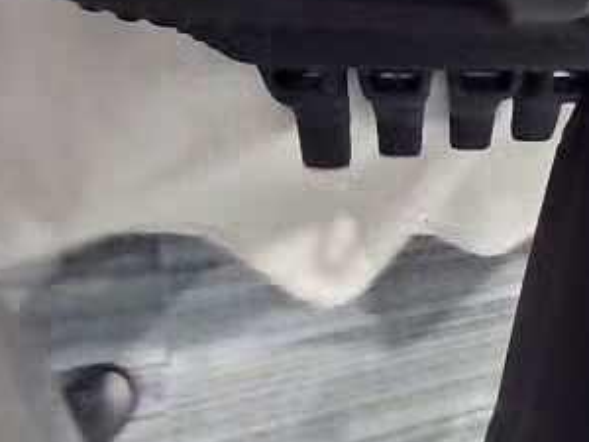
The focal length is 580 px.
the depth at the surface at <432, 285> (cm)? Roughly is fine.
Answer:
67 centimeters
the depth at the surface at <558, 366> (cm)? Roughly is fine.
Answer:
6 centimeters
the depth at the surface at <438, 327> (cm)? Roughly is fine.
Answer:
67 centimeters
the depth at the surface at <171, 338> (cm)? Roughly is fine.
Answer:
63 centimeters
